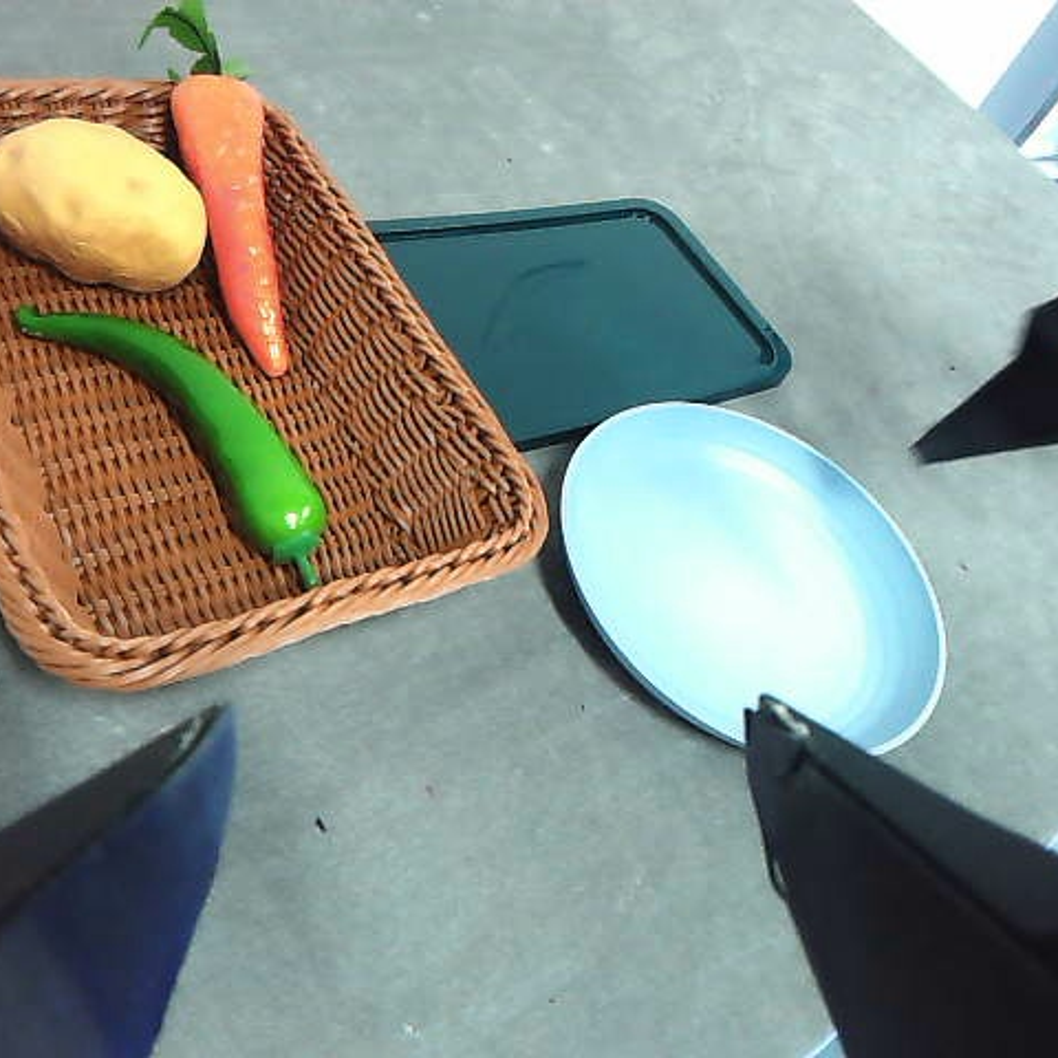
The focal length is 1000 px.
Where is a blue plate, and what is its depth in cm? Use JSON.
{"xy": [829, 662], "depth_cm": 47.9}
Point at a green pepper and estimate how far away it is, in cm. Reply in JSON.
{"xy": [201, 413], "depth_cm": 40.1}
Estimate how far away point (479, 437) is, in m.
0.405
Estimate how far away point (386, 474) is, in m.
0.431
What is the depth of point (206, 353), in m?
0.451
